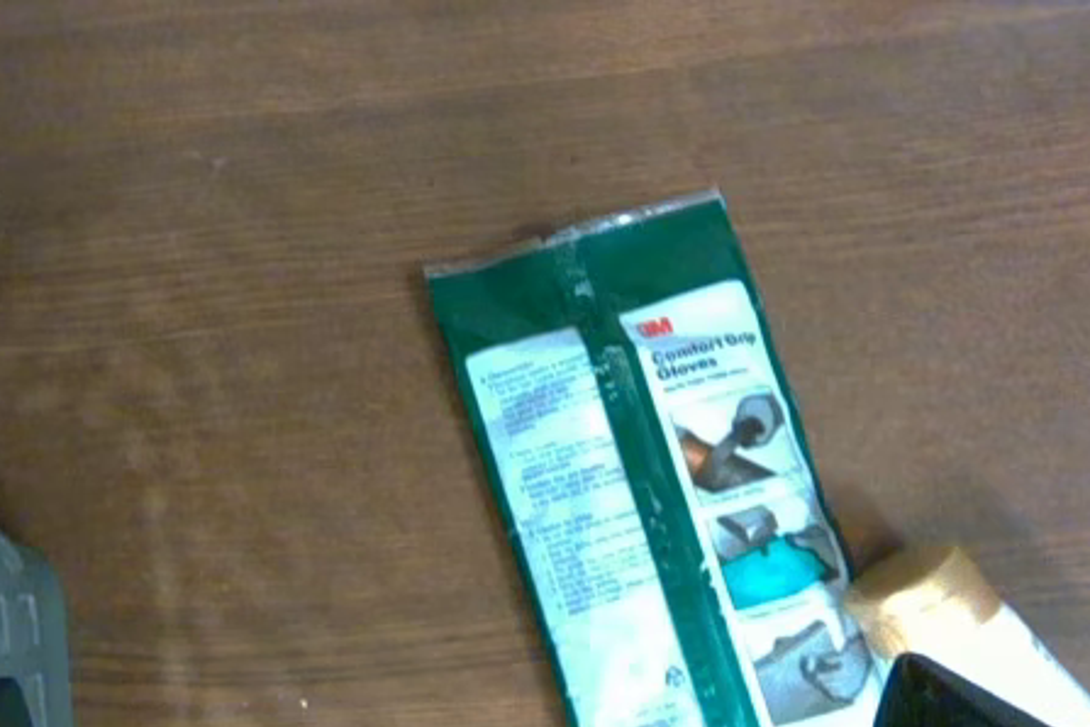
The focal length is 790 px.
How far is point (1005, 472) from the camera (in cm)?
33.8
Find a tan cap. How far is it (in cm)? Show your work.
Position in the image: (918, 598)
Endpoints: (864, 627), (978, 570)
Span in the image = √((978 - 864)² + (627 - 570)²) = 127 px
Actual span ≈ 4.7 cm
Distance from the camera = focal length × actual span / span in the image = 790 × 4.7 / 127 = 29.2 cm
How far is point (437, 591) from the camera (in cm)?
34.9
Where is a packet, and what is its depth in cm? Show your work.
Position in the image: (632, 411)
Endpoints: (538, 609), (831, 517)
Span in the image = √((831 - 538)² + (609 - 517)²) = 307 px
Actual span ≈ 12.8 cm
Distance from the camera = focal length × actual span / span in the image = 790 × 12.8 / 307 = 32.9 cm
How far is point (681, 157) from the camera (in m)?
0.37
